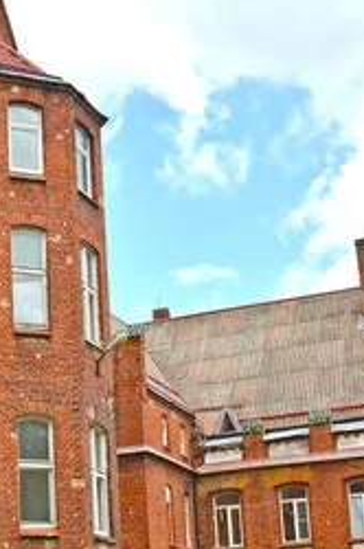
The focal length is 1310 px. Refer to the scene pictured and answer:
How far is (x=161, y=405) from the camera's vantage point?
130ft

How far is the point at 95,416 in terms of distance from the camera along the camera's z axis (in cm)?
2687

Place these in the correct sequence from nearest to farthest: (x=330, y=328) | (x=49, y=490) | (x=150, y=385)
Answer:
(x=49, y=490)
(x=150, y=385)
(x=330, y=328)

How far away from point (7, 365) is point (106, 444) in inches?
153

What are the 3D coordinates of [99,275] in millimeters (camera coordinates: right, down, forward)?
(-1791, 24, 28419)

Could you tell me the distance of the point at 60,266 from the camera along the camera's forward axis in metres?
26.2

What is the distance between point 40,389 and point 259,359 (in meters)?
21.7

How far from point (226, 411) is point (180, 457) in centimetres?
323

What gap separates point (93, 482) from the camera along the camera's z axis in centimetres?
2686

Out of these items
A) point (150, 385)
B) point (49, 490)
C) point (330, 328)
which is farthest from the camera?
point (330, 328)

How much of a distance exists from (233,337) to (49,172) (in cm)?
2205

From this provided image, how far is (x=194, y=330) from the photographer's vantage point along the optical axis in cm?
4906

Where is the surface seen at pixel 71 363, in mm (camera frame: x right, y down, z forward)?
(-2189, 1758, 25757)

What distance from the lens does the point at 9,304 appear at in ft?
83.4

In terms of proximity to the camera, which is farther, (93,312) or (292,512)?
(292,512)

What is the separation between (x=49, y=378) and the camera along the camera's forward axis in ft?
83.3

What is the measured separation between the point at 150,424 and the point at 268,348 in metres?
9.51

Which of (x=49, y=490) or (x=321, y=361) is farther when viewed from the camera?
(x=321, y=361)

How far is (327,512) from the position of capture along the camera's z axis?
4098cm

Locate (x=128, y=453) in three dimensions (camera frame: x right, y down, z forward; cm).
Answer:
(-152, 507, 3698)

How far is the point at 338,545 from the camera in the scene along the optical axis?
40.6 meters

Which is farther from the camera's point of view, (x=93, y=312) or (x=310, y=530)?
(x=310, y=530)

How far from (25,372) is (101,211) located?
535 centimetres
